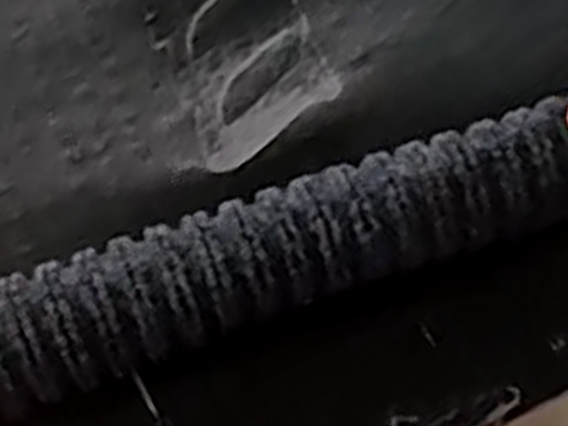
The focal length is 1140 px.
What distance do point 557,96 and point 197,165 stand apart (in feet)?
0.521

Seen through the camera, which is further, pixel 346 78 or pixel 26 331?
pixel 346 78

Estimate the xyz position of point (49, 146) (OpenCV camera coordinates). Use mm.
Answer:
(-106, -30, 513)

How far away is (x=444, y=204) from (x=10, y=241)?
187mm

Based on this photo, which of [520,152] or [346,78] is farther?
[346,78]

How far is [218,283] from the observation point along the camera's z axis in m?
0.452

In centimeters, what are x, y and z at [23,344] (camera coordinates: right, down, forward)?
(-10.2, 5.1, 43.9)

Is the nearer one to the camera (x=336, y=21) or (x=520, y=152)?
(x=520, y=152)

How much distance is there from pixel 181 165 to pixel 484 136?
5.22 inches

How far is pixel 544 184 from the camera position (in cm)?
48.3

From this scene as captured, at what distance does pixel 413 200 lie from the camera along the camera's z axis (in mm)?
467

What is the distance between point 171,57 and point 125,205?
0.079 m

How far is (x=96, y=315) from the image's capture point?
44.4 centimetres

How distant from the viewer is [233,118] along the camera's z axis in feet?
1.712

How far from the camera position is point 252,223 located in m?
0.458

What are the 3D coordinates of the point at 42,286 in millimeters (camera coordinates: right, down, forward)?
(-96, 29, 448)

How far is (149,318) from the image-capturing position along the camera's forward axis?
44.7 centimetres

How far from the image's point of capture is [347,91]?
522mm

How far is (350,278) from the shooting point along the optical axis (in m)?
0.467

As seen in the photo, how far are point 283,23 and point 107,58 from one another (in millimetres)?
84

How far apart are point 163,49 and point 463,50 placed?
0.453ft
